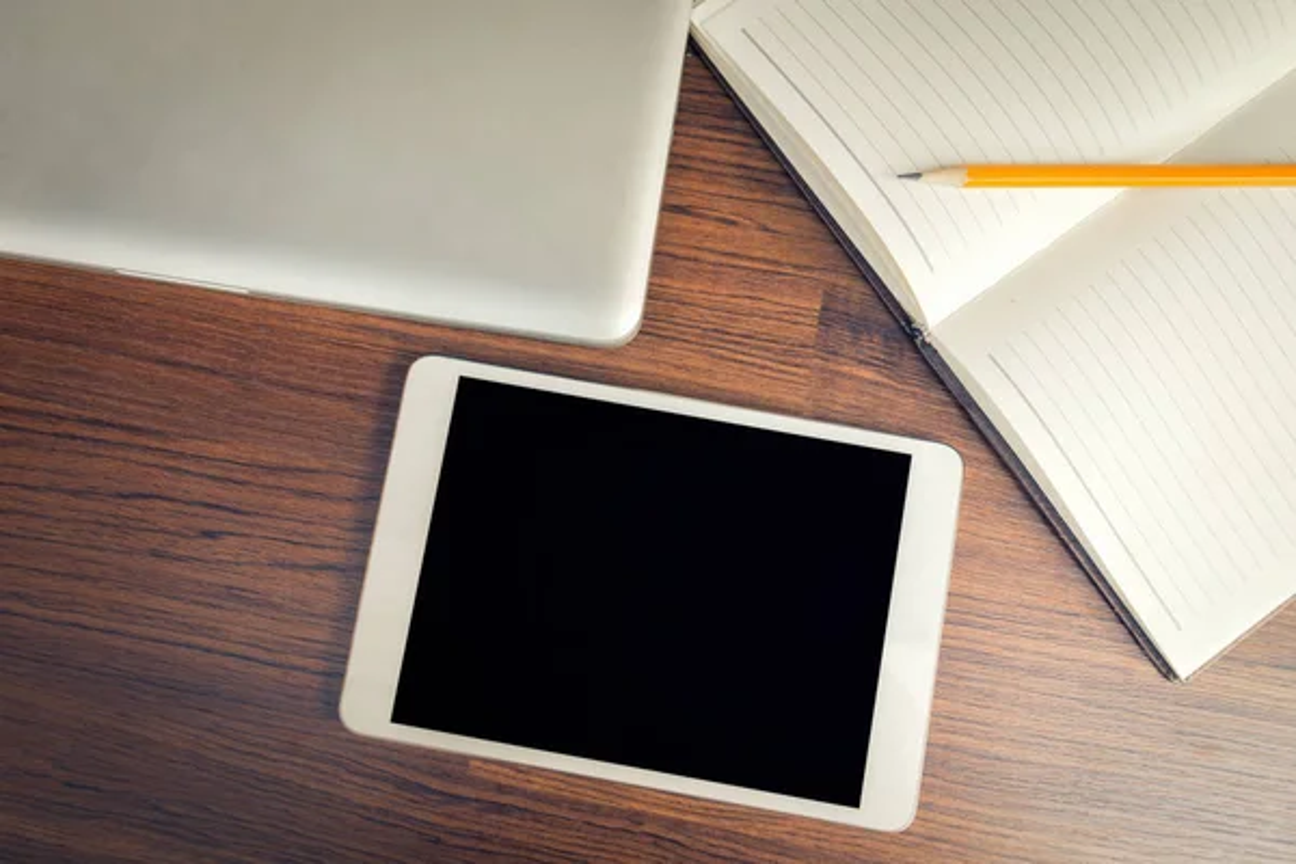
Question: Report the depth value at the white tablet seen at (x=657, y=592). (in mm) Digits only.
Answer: 583

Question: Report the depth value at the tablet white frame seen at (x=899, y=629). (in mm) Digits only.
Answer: 589

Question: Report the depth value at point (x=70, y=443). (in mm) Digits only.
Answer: 606

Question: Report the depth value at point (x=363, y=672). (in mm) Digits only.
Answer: 588

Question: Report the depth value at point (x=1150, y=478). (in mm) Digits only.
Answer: 586

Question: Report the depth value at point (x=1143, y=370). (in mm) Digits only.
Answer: 589

